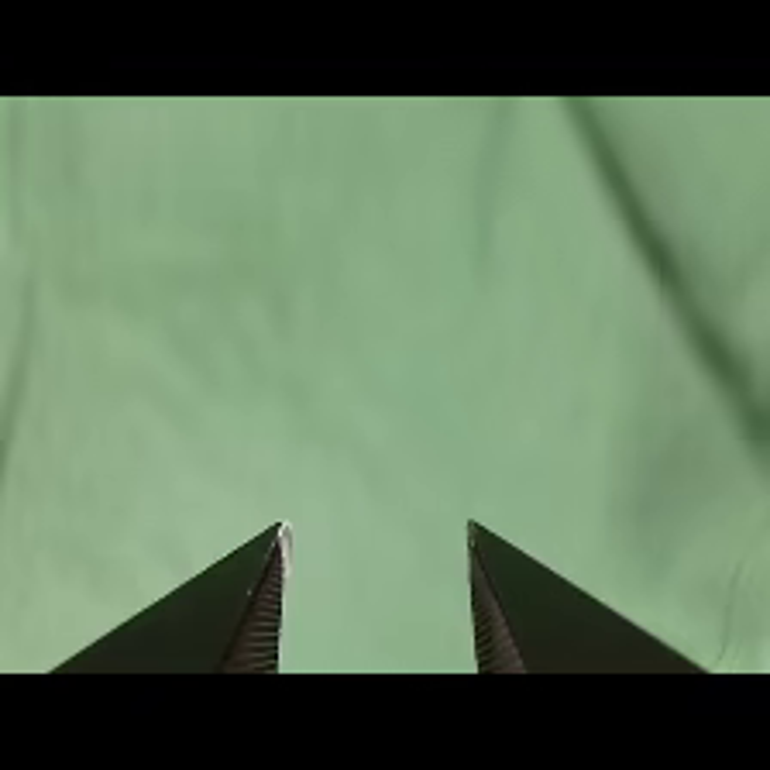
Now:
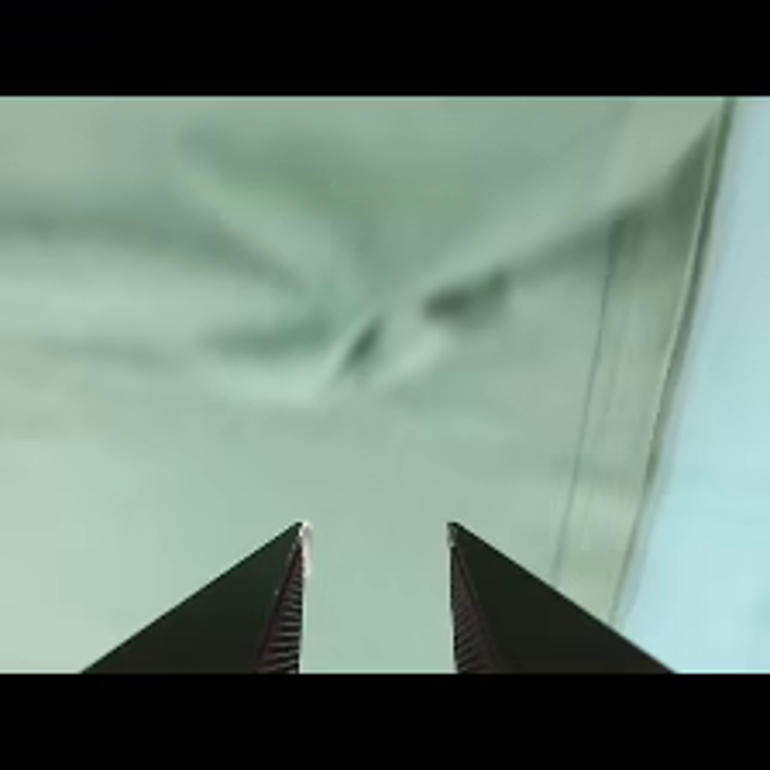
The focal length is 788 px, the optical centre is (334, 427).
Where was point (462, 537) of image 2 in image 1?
on the gripper
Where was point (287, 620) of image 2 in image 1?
on the gripper
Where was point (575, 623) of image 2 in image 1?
on the gripper
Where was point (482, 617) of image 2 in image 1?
on the gripper
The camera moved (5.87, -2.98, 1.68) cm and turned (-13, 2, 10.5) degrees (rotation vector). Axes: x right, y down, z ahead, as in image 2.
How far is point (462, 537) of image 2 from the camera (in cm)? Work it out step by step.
In image 1: it moves with the camera, so can't triangulate
Depth by eye ≈ 15.6 cm
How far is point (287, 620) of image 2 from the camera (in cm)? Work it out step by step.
In image 1: it moves with the camera, so can't triangulate
Depth by eye ≈ 14.4 cm
